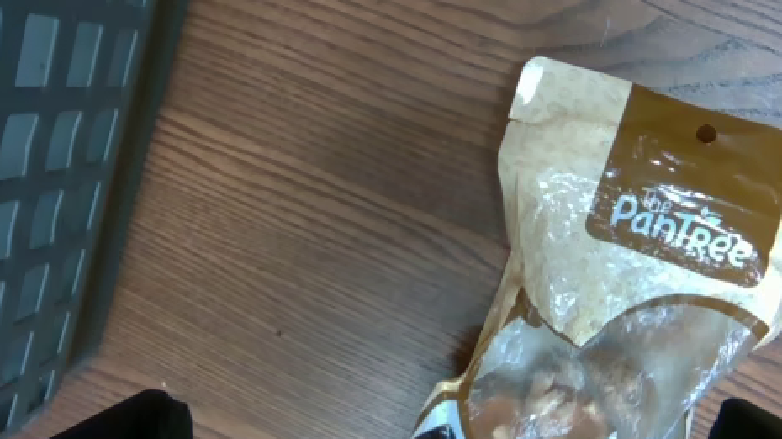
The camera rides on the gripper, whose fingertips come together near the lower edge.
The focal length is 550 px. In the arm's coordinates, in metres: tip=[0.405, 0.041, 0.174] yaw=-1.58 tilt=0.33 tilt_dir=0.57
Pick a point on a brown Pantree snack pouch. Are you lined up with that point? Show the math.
Brown Pantree snack pouch: at (690, 219)
Where the gripper would land: (508, 244)
Offset right in the image ≈ 0.072 m
Offset up in the image ≈ 0.018 m
Image right, in the arm's axes = (cos(yaw), sin(yaw)) = (cos(-1.58), sin(-1.58)) = (-0.009, -1.000)
Image up, in the arm's axes = (-sin(yaw), cos(yaw)) = (1.000, -0.009)
Move = offset right × image right + offset up × image up = 0.072 × (-0.009, -1.000) + 0.018 × (1.000, -0.009) = (0.017, -0.072) m
New position = tip + move = (0.405, 0.041) + (0.017, -0.072) = (0.422, -0.031) m
Distance to move = √(0.017² + (-0.072)²) = 0.074 m
Lined up (within 0.02 m)? 0.074 ≥ 0.02, so no
